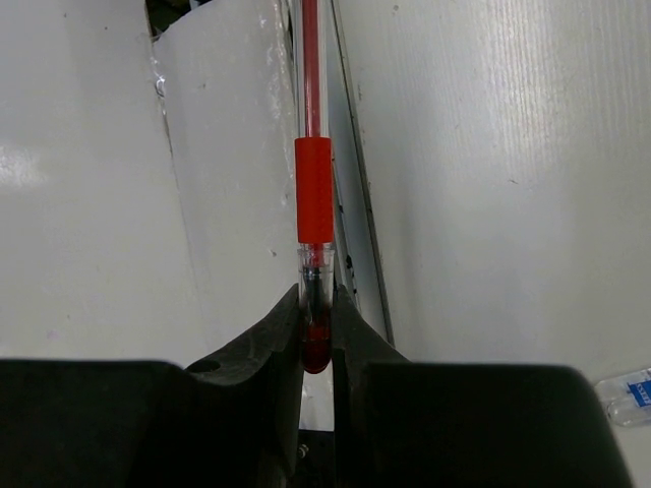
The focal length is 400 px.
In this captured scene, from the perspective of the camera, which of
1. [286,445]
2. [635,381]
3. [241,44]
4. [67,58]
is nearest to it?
[286,445]

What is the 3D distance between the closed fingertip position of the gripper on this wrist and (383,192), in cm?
19.3

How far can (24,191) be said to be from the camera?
0.507 meters

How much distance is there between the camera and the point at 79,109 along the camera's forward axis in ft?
1.478

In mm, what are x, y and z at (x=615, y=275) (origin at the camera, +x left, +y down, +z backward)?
(-193, 23, -270)

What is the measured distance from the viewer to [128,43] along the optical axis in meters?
0.411

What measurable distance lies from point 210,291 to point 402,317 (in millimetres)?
197

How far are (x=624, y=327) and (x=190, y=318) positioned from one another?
0.384 metres

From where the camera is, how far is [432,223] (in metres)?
0.314

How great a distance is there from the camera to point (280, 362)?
81 mm

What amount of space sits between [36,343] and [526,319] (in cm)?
60.3

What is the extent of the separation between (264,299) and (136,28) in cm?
30.6

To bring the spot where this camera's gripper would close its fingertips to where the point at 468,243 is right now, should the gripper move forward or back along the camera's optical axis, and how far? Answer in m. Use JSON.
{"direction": "forward", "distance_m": 0.157}

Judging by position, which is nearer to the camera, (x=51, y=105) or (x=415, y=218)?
(x=415, y=218)

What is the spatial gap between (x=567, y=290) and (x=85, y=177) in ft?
1.642

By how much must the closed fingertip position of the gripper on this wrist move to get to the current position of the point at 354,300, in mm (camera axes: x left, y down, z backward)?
(-24, 34, -211)

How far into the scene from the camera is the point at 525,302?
0.295 meters

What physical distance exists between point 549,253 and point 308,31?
0.817ft

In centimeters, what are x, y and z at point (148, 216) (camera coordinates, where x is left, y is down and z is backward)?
(20.2, -2.7, -43.0)

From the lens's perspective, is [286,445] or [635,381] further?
[635,381]

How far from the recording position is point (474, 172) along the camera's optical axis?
298 millimetres

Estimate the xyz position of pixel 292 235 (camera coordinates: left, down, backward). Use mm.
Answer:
(38, -5, -358)

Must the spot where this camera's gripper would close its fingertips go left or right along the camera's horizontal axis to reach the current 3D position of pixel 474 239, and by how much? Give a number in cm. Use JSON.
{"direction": "right", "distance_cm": 11.2}

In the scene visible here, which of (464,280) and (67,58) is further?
(67,58)

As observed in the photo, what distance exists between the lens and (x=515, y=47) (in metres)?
0.278

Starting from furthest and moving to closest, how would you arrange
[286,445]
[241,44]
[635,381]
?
[241,44]
[635,381]
[286,445]

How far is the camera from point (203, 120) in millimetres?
381
